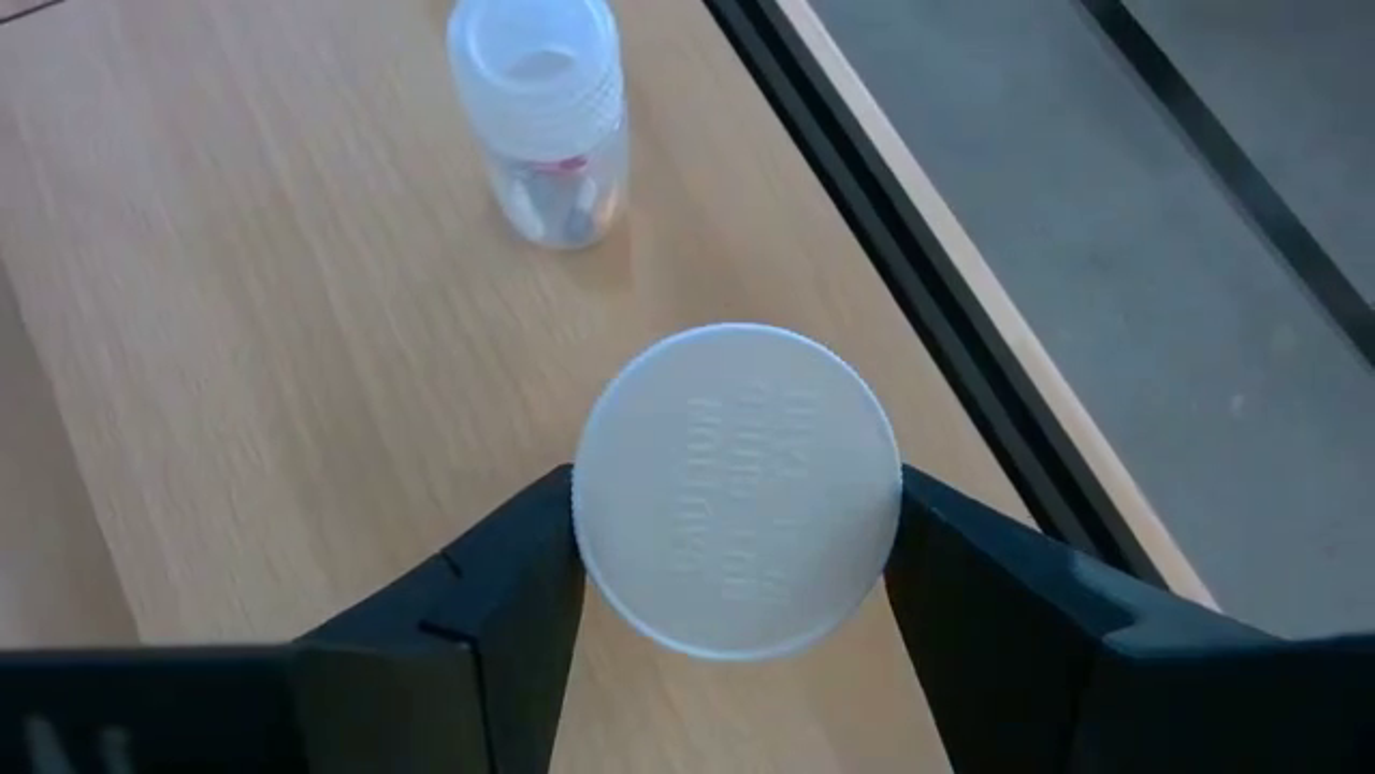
**Trimming the image from the top edge downward, which of the white cap at (737, 465) or the white-capped bottle at (531, 46) stays visible longer?**
the white cap

**Cutting away the image from the top down, is the white-capped bottle at (531, 46) gone before the white cap at (737, 465)?**
yes

